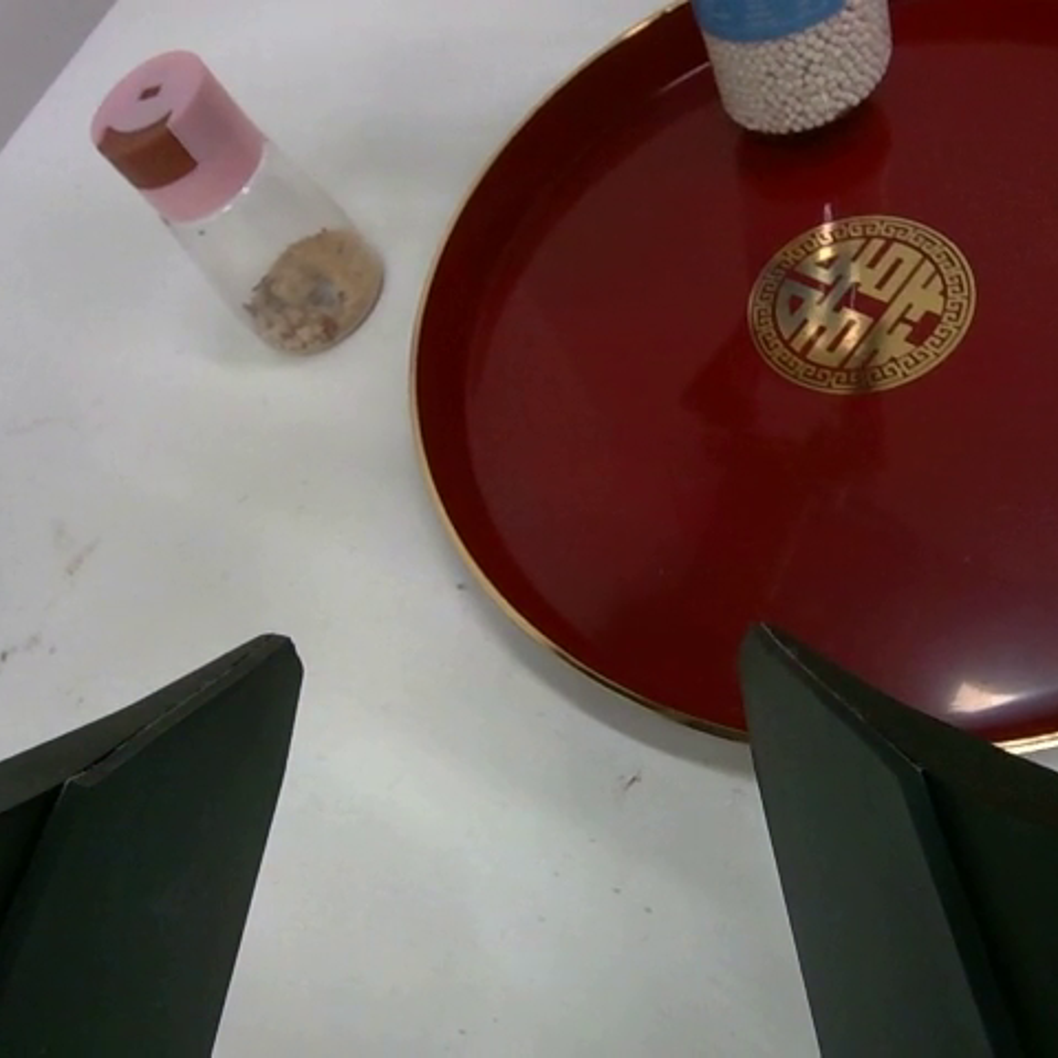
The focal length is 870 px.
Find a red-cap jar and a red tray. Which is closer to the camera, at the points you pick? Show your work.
Red-cap jar: pixel (281, 252), depth: about 32.7 cm
Red tray: pixel (986, 501), depth: about 24.2 cm
Comparison: 24.2 < 32.7
Answer: red tray
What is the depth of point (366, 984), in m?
0.25
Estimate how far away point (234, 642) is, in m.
0.32
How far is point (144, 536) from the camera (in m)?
0.36
